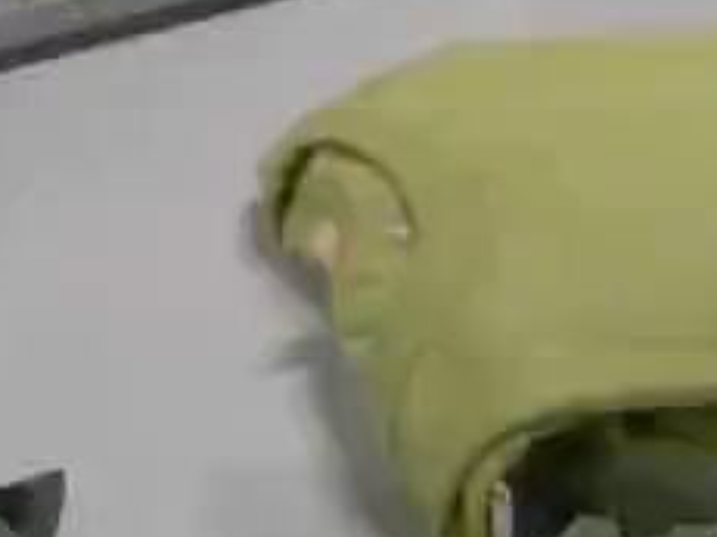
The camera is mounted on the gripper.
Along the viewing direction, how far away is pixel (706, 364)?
~24.6 cm
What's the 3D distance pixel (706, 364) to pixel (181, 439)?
~13.2 cm
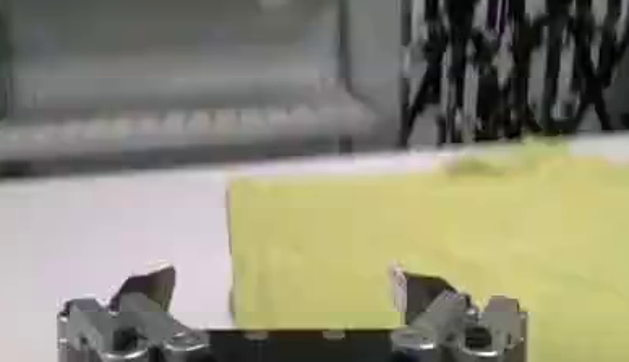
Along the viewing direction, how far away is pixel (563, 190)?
~50.3 cm
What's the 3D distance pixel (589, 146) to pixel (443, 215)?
~26.0 cm
